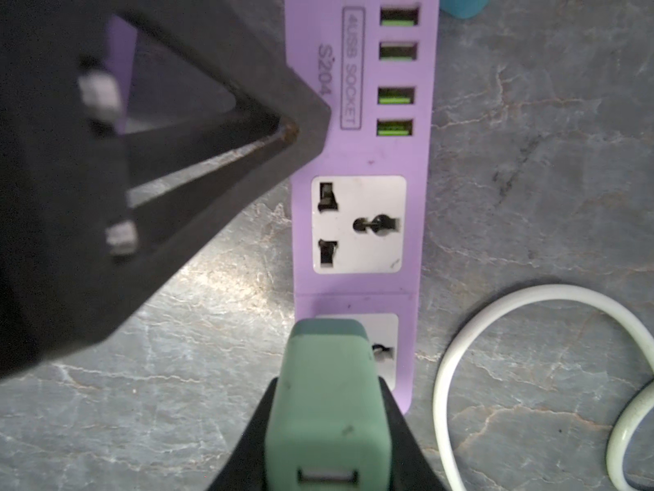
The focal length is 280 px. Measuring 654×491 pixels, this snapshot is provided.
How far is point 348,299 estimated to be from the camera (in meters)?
0.107

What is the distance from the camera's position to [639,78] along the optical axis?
0.398 ft

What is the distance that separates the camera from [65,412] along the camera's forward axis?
150 mm

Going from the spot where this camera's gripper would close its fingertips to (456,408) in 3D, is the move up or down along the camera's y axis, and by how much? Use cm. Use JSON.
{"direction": "down", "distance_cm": 3.8}

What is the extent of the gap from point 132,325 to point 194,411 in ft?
0.181

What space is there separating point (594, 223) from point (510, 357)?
0.076 metres

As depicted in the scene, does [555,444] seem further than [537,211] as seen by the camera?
Yes

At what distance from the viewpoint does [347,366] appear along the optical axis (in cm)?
7.3

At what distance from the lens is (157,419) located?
153 millimetres

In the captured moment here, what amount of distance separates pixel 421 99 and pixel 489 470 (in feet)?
0.661

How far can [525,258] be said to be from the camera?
139 mm

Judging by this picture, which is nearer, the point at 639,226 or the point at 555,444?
the point at 639,226

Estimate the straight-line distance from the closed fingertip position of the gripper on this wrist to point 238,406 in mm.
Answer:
82

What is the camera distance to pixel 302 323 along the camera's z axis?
0.303 ft

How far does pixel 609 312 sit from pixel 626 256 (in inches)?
1.12

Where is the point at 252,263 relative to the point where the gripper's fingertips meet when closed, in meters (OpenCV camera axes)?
(-0.034, -0.040, 0.038)

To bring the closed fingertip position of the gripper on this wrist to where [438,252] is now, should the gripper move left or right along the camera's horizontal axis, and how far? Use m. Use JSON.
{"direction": "right", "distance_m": 0.057}

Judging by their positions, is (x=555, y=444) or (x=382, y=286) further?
(x=555, y=444)

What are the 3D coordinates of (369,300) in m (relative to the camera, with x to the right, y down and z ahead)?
(0.016, 0.020, 0.108)

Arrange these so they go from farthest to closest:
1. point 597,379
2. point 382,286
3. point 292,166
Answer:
point 597,379 > point 382,286 > point 292,166

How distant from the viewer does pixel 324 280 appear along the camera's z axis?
0.105m

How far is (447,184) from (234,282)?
0.111 metres

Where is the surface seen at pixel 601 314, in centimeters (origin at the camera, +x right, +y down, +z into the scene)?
(14.6, 3.4, 14.9)

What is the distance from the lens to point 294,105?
0.072 meters

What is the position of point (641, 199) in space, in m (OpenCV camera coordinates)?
(0.153, -0.021, 0.135)

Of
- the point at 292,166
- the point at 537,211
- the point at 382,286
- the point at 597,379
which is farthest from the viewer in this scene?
the point at 597,379

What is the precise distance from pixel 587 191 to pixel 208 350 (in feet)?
0.660
